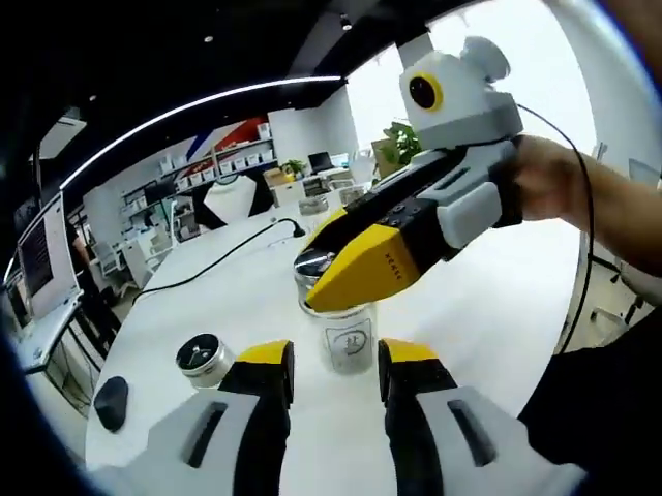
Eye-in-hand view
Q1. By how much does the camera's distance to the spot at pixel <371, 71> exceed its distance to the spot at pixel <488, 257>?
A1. 250.4 cm

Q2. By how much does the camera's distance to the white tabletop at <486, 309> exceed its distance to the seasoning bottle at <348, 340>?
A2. 9.5 cm

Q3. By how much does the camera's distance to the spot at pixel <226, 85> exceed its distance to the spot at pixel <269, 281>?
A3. 227.1 cm

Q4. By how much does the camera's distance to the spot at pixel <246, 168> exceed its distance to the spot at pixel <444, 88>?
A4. 433.4 cm

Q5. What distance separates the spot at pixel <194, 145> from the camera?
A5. 397.8 cm

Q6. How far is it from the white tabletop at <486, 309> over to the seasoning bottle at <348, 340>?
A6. 19.8 cm

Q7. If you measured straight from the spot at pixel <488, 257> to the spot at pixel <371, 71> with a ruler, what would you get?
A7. 392.6 cm

